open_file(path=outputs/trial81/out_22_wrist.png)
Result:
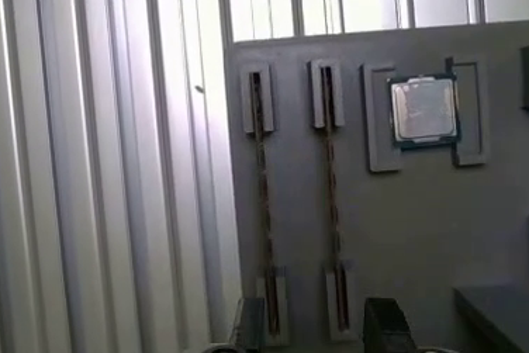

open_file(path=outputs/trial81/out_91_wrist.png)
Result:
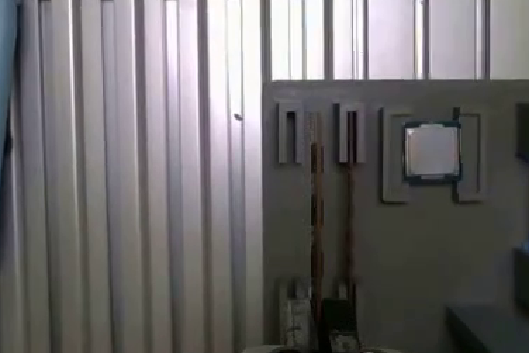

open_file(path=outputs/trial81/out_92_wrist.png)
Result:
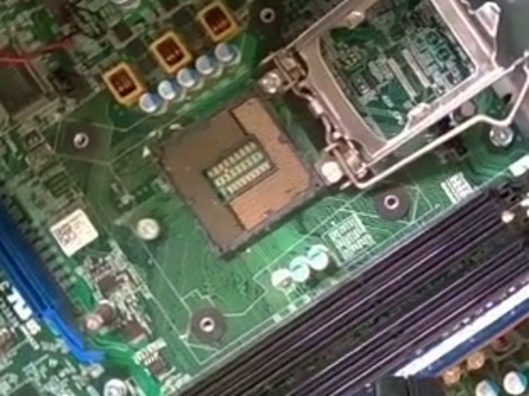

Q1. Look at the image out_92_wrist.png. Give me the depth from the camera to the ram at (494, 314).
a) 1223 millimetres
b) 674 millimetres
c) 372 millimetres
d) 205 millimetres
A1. d

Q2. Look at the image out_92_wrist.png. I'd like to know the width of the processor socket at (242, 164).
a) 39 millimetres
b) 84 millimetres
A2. a

